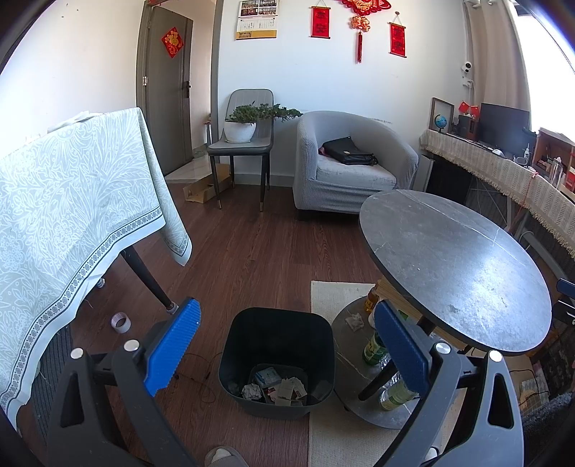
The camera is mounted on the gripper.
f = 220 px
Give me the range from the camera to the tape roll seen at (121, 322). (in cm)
66.5 cm
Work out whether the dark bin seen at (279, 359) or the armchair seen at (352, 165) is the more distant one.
the armchair
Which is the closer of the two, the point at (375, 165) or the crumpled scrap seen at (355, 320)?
the crumpled scrap seen at (355, 320)
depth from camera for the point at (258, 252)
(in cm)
111.3 cm
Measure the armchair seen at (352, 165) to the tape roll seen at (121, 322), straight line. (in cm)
144.8 cm
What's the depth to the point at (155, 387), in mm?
60 mm
